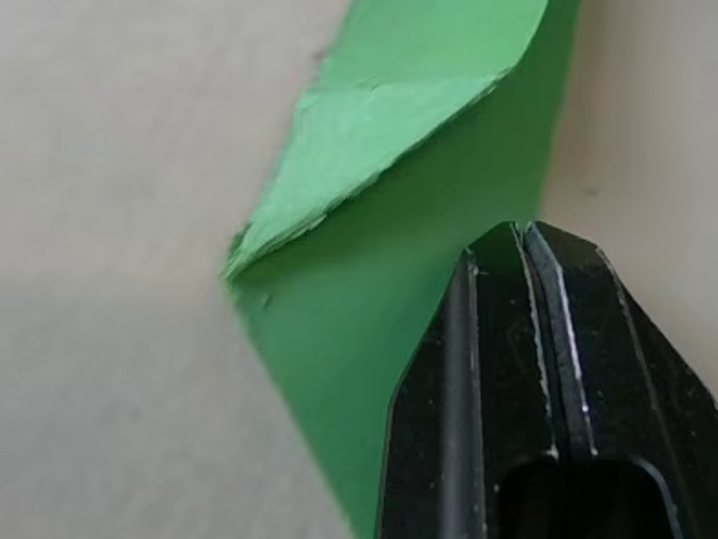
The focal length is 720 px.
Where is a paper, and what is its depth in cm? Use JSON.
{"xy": [419, 145], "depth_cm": 10.2}
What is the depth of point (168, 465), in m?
0.089
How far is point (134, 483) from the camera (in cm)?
8.8
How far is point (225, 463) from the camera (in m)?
0.087
